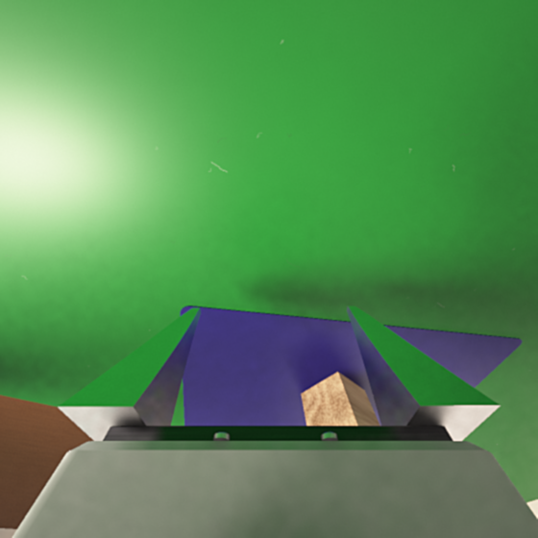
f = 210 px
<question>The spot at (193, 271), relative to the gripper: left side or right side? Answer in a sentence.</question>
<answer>Compared with the jaws, the spot at (193, 271) is off to the left.</answer>
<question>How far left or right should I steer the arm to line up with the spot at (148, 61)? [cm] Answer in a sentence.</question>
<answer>Taken left-right from the claw, the spot at (148, 61) is located 5.8 centimetres left.</answer>
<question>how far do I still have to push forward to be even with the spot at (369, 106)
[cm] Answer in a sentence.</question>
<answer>The approach depth from the fingertips to the spot at (369, 106) is about 4.0 centimetres.</answer>
